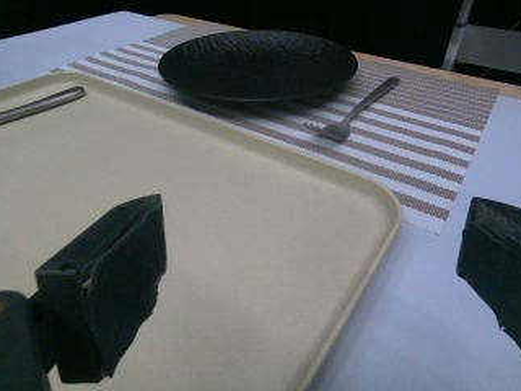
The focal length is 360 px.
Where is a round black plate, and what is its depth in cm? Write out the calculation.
Pixel: (256, 65)
Edge pixels: (158, 65), (357, 65)
Size in the image = 357 - 158 = 199 px
Physical size: about 20.3 cm
Depth = focal length * physical size / size in the image = 360 * 20.3 / 199 = 36.7 cm
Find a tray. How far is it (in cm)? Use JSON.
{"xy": [282, 224], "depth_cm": 21.4}
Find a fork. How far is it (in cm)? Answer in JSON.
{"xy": [337, 131], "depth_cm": 29.5}
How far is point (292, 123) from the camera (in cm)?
31.5
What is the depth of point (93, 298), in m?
0.06
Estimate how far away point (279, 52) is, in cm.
42.3
